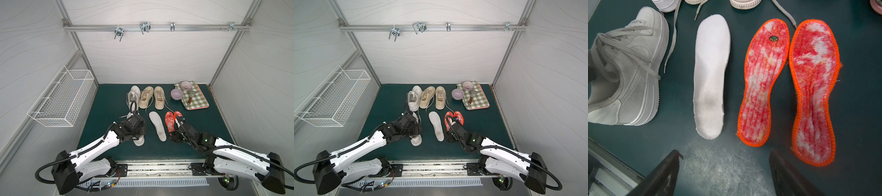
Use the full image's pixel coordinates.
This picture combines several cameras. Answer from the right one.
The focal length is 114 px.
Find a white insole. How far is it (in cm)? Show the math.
Pixel: (711, 75)
Endpoints: (707, 139), (714, 14)
Size in the image = sqrt((714 - 707)**2 + (139 - 14)**2) = 125 px
Physical size ~ 26.2 cm
Depth = focal length * physical size / size in the image = 114 * 26.2 / 125 = 23.9 cm
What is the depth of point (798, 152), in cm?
17.8
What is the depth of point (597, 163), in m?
0.273
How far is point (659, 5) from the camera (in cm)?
31.4
